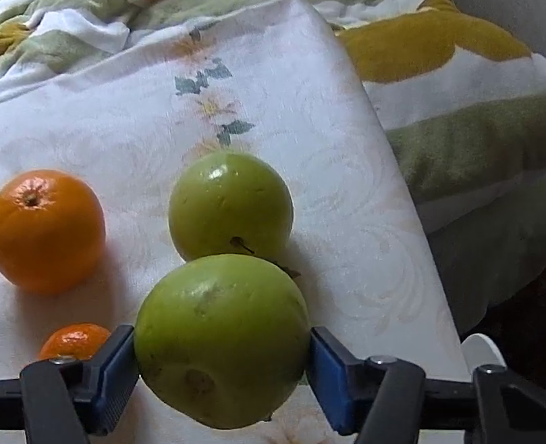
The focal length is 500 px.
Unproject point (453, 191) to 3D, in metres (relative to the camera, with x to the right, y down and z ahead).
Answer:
(0.166, -0.027, 0.439)

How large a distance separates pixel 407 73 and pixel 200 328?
0.40 m

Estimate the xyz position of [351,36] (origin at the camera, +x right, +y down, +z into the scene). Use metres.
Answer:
(0.086, -0.194, 0.503)

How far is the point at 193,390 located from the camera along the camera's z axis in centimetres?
12.2

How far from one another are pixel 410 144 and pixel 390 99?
1.91 inches

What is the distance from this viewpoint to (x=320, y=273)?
0.22m

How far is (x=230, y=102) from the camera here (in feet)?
0.95

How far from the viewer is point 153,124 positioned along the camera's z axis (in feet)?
0.92

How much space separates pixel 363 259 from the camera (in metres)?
0.22

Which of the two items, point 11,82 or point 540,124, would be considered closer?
point 540,124

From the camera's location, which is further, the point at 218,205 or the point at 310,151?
the point at 310,151

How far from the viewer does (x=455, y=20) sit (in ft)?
1.54

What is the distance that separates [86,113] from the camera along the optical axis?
0.29 m

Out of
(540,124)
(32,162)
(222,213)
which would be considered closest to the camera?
(222,213)

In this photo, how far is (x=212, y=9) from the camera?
68.3 cm

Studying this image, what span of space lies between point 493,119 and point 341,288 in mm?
300

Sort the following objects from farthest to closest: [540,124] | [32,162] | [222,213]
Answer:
[540,124] → [32,162] → [222,213]

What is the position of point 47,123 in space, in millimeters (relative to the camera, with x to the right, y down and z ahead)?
(-139, -62, 286)

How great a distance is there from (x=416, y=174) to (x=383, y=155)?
0.652ft

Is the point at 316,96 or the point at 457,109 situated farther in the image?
the point at 457,109

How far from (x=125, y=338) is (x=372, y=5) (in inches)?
25.78

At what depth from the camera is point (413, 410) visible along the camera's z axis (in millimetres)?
81

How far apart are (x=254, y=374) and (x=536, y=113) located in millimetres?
421
